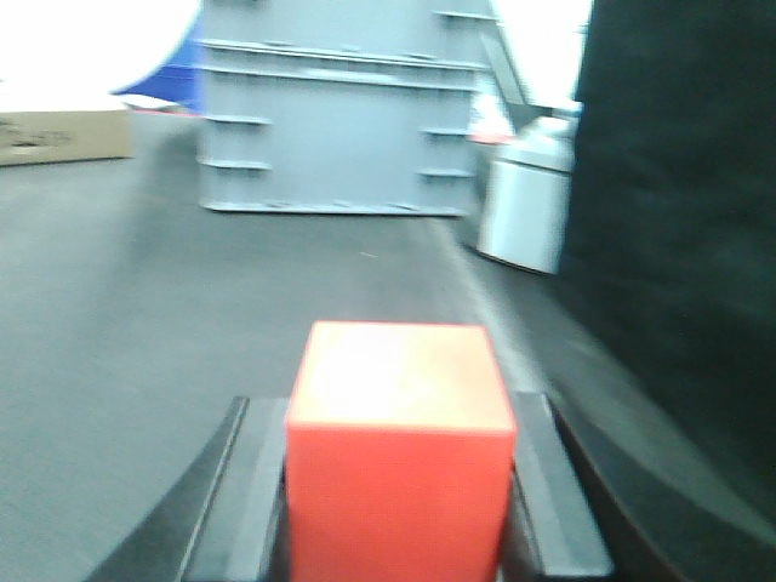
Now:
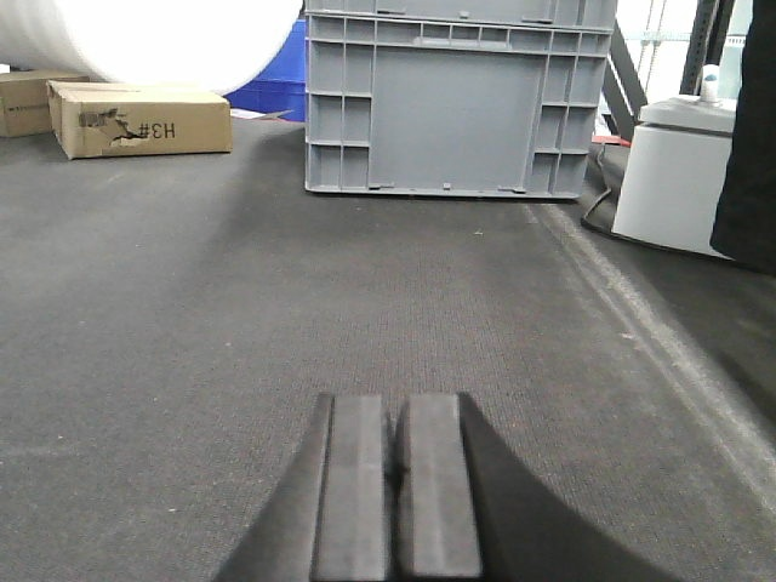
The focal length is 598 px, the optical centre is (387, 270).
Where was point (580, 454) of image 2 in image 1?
hidden
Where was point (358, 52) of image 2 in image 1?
[252, 81]
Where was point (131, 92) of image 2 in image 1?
[22, 97]
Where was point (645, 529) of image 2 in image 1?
hidden
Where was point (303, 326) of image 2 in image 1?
[200, 365]
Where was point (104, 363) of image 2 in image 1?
[11, 413]
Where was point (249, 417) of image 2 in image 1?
[147, 463]
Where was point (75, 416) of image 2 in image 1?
out of view
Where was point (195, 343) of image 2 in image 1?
[97, 388]
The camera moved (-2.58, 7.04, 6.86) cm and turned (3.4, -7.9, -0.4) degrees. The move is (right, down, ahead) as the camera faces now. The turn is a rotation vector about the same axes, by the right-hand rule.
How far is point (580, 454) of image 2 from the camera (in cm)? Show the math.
Same point in image 1: hidden, so can't triangulate
Depth by eye ≈ 35.1 cm
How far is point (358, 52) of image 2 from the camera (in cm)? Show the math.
Same point in image 1: (252, 81)
Lens distortion: small
Without the rotation = (252, 81) rotated by (-3.4, 7.9, 0.4) degrees = (339, 122)
Shift in y = 122 - 52 = 70 px
Pixels from centre = 122 - 270 = -148 px
Depth = (focal length × move down - pixels from centre × move ahead) / shift = (598 × 7.04 - (-148) × 6.86) / 70 = (4209.92 - (-1015.28)) / 70 = 5225.2 / 70 = 74.6 cm
